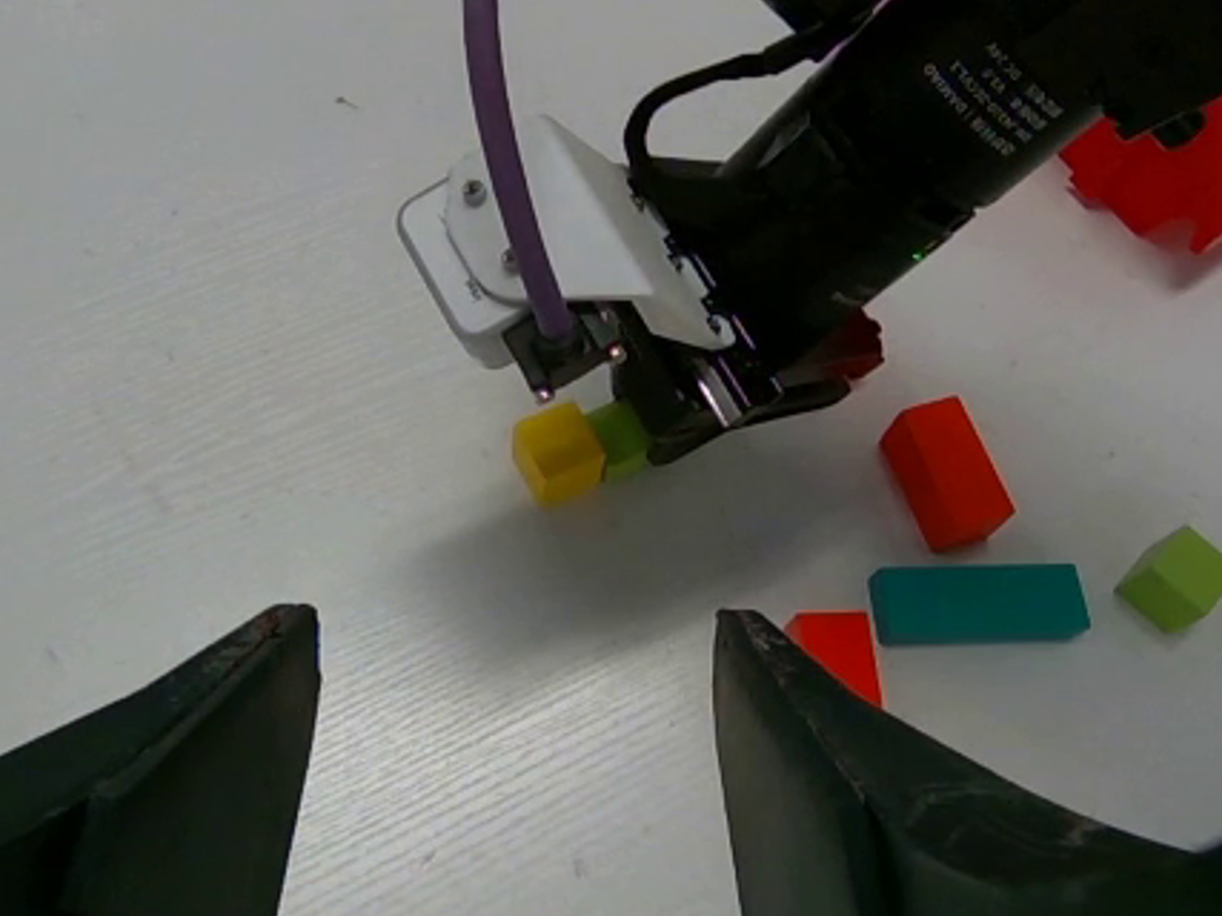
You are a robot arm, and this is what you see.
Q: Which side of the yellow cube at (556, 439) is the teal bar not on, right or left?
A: Left.
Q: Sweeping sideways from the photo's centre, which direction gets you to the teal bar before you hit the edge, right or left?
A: Right.
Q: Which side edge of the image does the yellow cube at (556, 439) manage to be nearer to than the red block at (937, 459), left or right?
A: Left.
